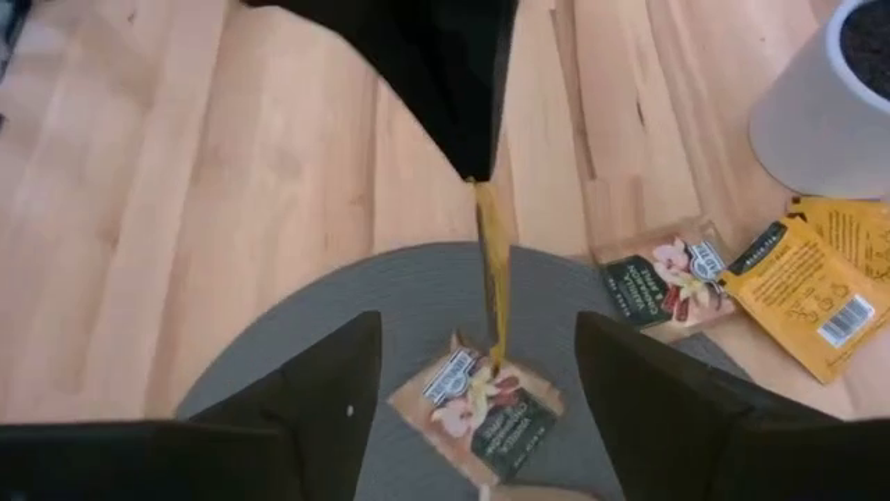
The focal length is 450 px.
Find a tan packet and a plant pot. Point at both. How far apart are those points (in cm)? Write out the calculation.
Tan packet: pixel (483, 416), depth ≈ 23.9 cm
Plant pot: pixel (821, 117), depth ≈ 23.4 cm
Gap in the image plane ≈ 23.8 cm
Depth gap = 23.9 - 23.4 = 0.5 cm
Distance = √(gap in the image plane² + depth gap²) = √(23.8² + 0.5²) = 23.8 cm
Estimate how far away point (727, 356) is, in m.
0.242
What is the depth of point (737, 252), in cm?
26.3
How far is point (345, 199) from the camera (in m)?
0.305
